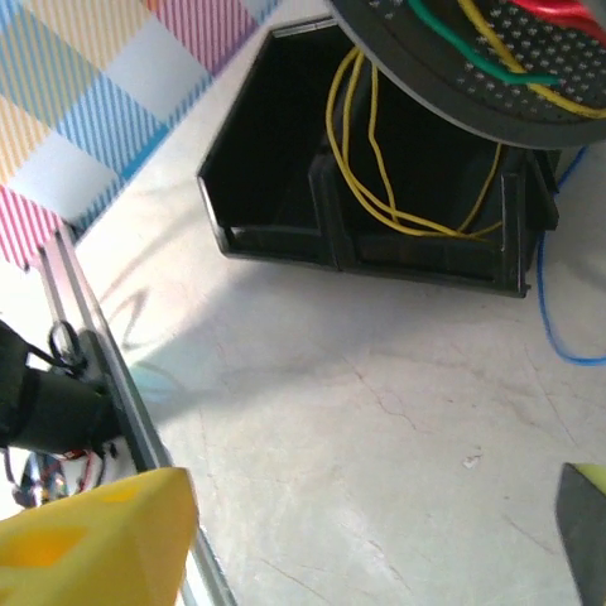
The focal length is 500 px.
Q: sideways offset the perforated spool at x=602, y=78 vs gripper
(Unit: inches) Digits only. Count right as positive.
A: 2.8
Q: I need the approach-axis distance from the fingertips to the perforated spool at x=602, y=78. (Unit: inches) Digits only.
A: 4.1
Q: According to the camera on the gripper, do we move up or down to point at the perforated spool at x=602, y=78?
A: up
